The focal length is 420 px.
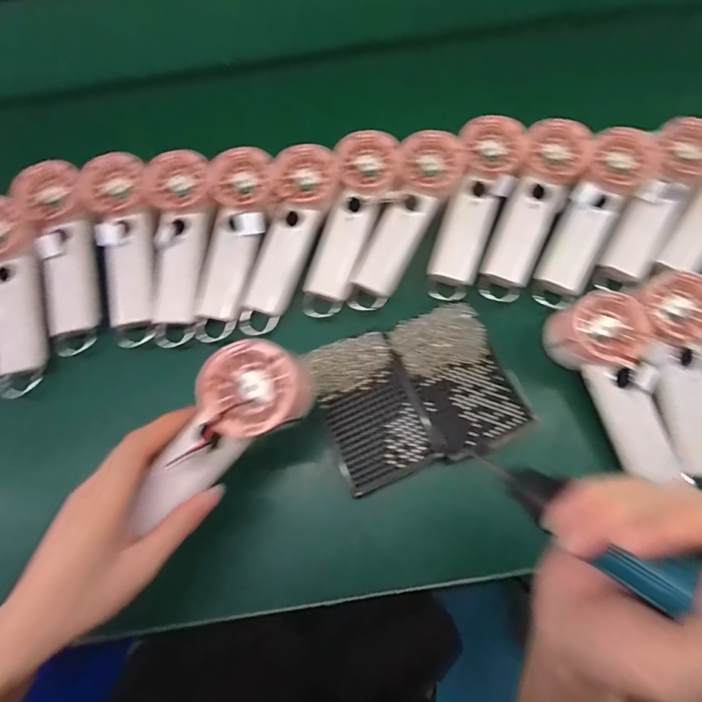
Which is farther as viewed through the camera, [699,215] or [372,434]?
[699,215]

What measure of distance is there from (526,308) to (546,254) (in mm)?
59

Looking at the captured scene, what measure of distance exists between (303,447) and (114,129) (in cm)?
57.0

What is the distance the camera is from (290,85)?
61.4 cm

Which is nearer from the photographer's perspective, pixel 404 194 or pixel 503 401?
pixel 503 401

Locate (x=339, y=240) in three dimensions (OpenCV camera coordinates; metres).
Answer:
(-0.011, -0.113, 0.430)

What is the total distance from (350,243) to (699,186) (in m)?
0.359

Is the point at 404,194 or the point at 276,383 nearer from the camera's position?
the point at 276,383

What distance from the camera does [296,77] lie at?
61.2cm

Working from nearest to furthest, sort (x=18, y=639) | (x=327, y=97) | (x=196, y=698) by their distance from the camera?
1. (x=18, y=639)
2. (x=196, y=698)
3. (x=327, y=97)

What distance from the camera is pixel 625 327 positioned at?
365 mm

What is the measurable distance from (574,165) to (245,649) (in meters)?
0.576

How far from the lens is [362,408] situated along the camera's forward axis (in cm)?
39.2

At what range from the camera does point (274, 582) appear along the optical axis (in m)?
0.425

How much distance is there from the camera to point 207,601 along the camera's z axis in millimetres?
400

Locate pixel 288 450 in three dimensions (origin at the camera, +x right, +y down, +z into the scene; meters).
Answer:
(-0.064, 0.101, 0.431)

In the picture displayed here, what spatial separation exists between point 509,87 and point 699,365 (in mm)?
498

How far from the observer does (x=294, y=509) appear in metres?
0.435

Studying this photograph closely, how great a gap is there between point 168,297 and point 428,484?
0.327m

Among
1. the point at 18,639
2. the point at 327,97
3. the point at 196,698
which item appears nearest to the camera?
the point at 18,639

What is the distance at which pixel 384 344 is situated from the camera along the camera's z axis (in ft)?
1.316

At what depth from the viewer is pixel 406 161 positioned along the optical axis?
43.3 cm

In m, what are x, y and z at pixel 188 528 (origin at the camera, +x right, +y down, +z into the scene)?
(-0.108, 0.118, 0.281)
